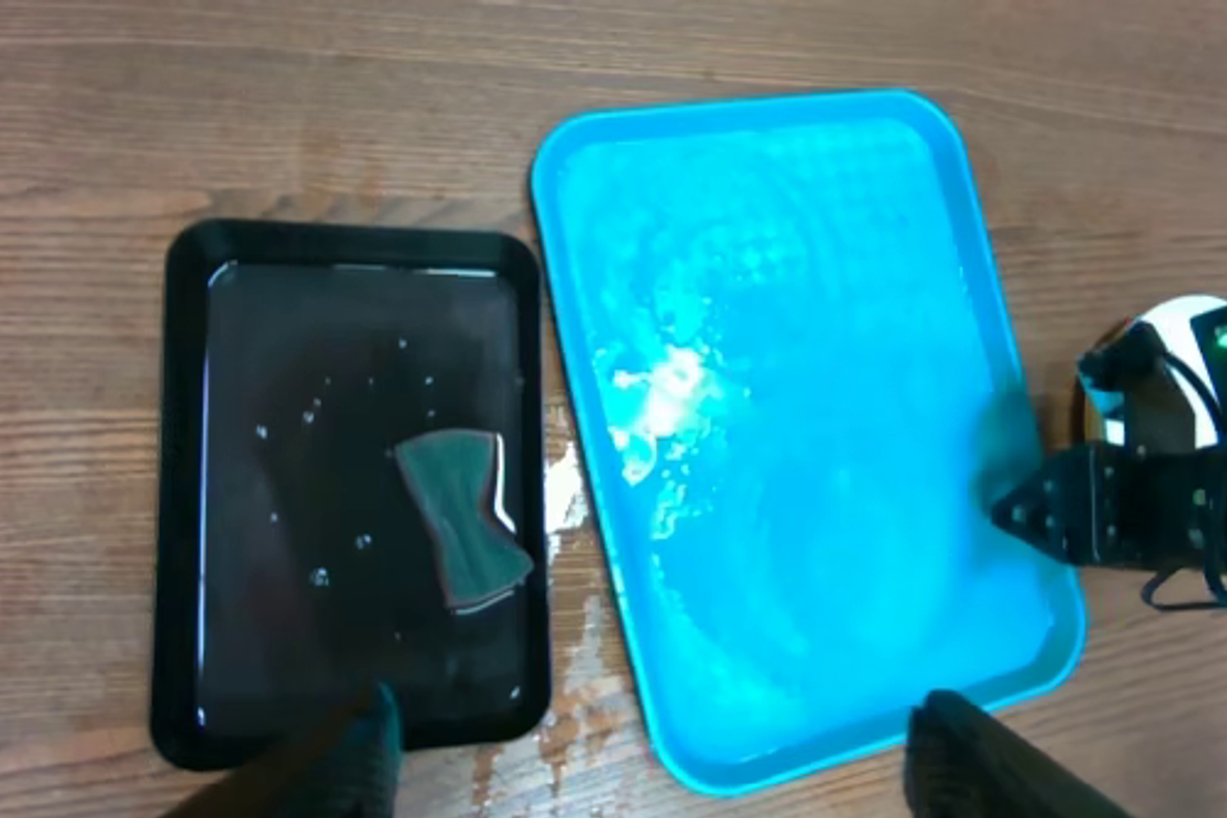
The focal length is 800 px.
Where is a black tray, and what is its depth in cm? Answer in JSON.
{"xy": [263, 390], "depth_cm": 42.9}
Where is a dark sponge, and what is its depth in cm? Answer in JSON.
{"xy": [466, 520], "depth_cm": 42.3}
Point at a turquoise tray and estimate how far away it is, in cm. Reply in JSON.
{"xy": [853, 246], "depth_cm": 53.3}
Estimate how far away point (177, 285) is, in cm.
42.0
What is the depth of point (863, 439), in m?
0.52
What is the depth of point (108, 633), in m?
0.40
